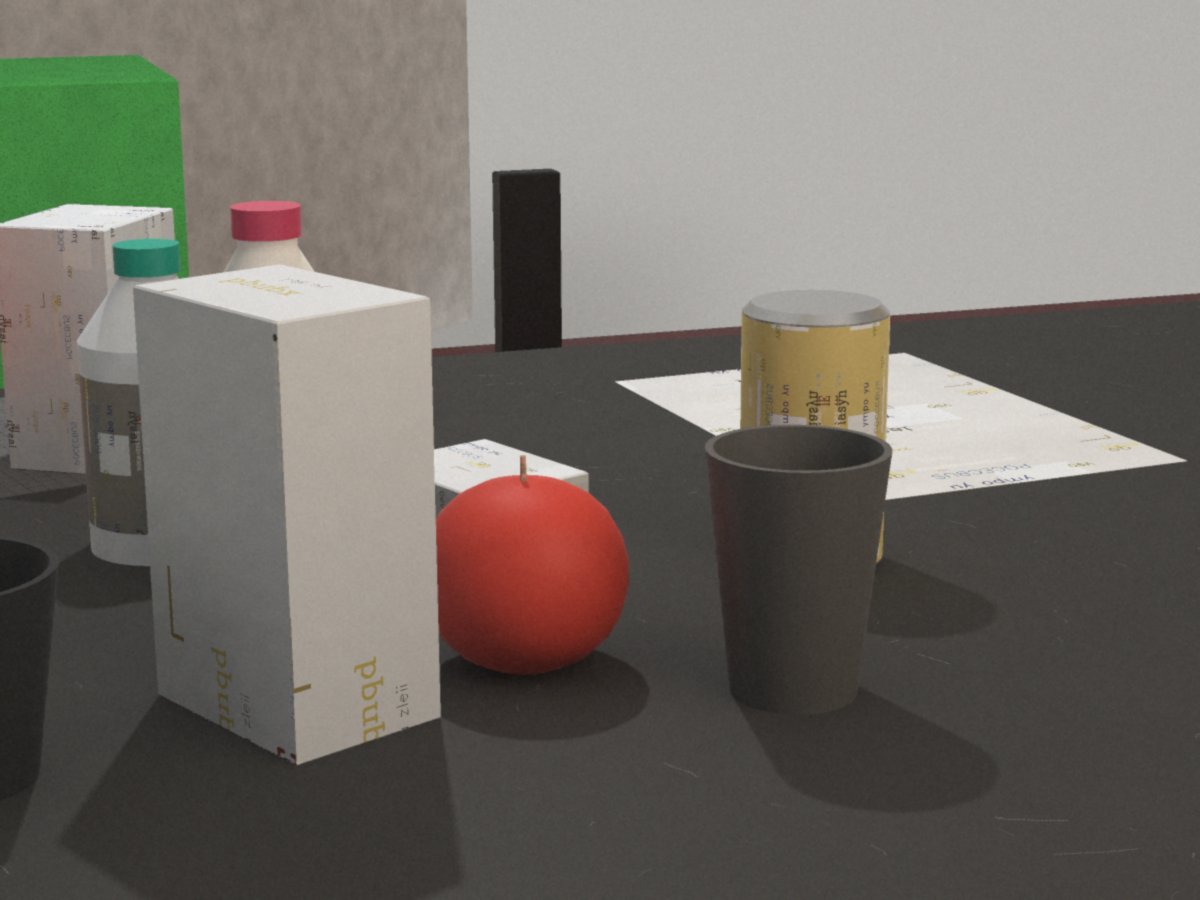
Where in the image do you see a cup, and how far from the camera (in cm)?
(796, 559), 76.8 cm

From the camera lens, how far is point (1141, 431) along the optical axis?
1199 mm

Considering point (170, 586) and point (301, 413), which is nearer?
point (301, 413)

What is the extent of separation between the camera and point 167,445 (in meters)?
0.77

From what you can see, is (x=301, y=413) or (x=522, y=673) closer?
(x=301, y=413)

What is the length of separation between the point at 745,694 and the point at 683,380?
545 millimetres

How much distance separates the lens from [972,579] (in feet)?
3.10

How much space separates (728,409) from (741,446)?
43.8cm

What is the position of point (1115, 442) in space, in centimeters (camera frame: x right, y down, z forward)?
(28.8, -0.4, 117.4)

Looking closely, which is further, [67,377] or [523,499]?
[67,377]

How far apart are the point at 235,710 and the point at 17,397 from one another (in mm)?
407

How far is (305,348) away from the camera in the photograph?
71.4 centimetres

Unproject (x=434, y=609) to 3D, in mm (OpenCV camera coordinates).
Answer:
(-61, 59, 776)

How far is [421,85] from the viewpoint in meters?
5.90

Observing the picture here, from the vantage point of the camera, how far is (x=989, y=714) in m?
0.79

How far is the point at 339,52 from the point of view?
5524mm

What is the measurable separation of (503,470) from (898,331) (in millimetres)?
527

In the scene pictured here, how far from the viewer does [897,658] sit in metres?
0.85
